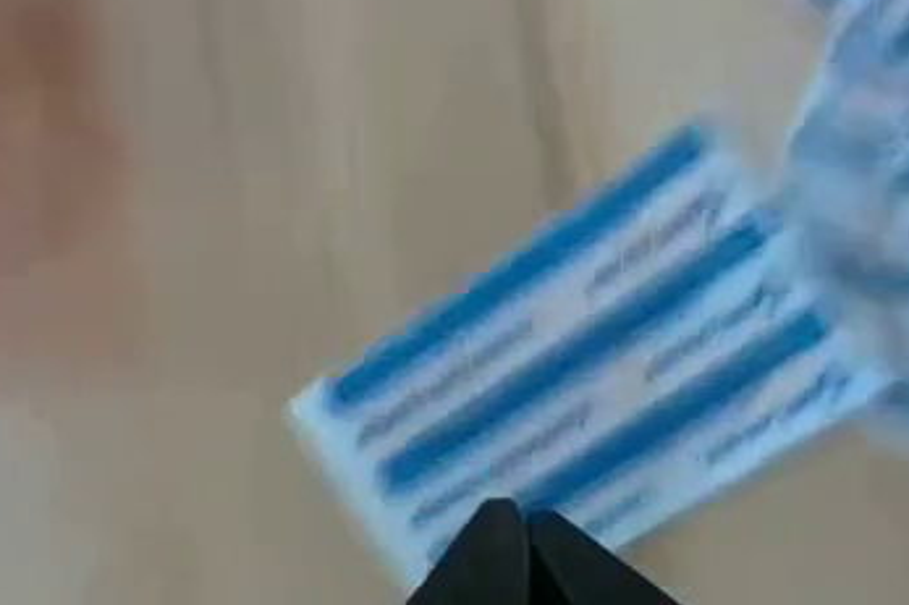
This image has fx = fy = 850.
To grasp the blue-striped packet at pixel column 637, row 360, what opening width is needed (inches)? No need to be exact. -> Roughly 2 in.
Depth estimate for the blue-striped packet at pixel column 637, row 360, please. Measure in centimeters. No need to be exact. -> 15 cm or so.
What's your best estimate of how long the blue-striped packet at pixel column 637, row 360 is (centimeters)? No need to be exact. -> About 9 cm.
